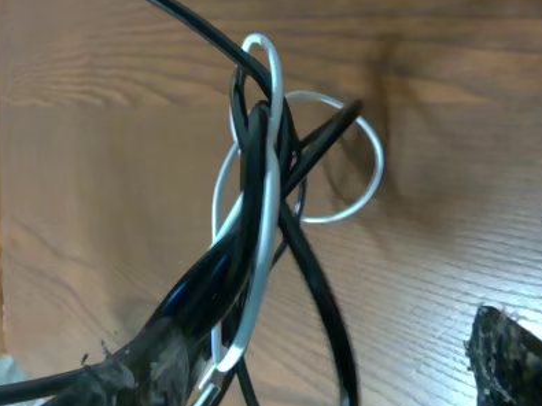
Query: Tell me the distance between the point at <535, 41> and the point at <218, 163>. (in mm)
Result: The point at <535, 41> and the point at <218, 163> are 228mm apart.
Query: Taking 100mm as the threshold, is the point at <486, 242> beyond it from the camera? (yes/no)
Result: Yes
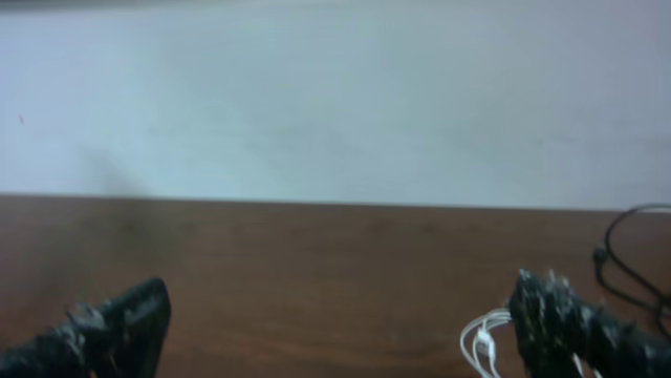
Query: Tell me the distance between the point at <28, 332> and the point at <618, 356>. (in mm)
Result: The point at <28, 332> and the point at <618, 356> are 552mm apart.
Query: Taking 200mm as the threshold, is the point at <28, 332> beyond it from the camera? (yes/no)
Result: Yes
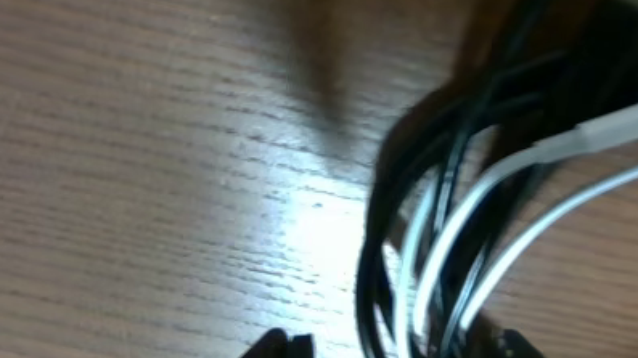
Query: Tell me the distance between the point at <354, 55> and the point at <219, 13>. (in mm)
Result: The point at <354, 55> and the point at <219, 13> are 28mm apart.
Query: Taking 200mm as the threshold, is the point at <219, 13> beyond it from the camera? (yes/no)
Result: No
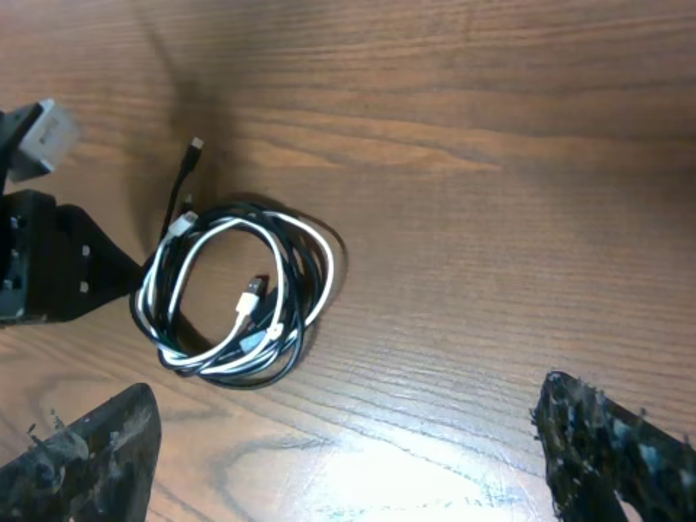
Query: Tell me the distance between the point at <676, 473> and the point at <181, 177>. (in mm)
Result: The point at <676, 473> and the point at <181, 177> are 368mm apart.
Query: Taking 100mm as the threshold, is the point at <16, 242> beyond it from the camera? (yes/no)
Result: Yes
